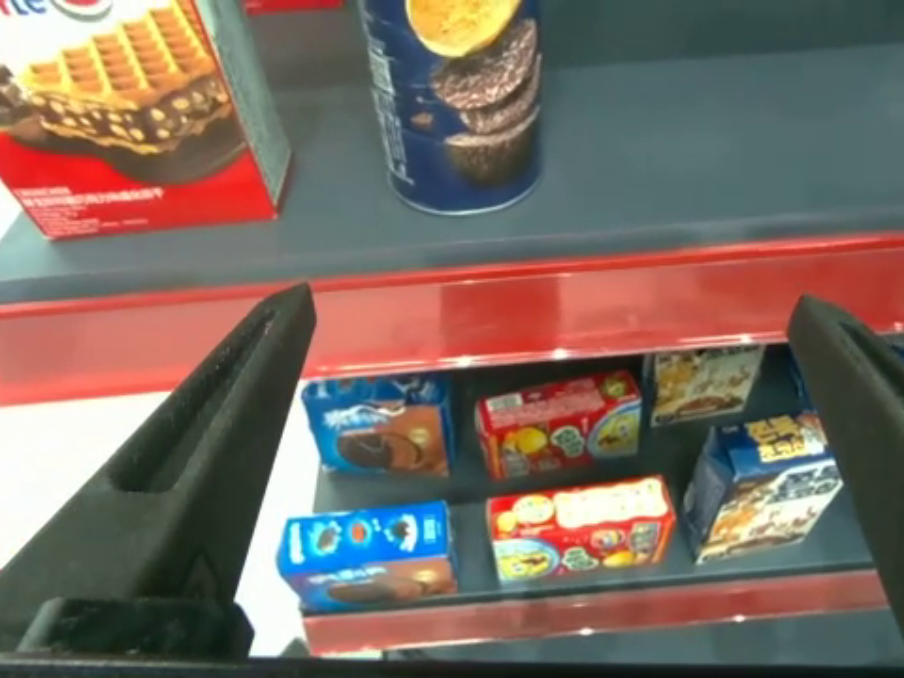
1. How far apart, point to point, are the waffle box located at x=108, y=96 and the blue can located at x=454, y=74, in millimetres? Tell me briefly.
116 mm
2. Before I go further, how long is the big orange box located at x=571, y=530, in millimetres? Tell me briefly.
Maybe 142 mm.
3. Which is nearer to the camera, would you say: the blue can located at x=454, y=74 or the big orange box located at x=571, y=530? Tell me briefly.
It's the blue can.
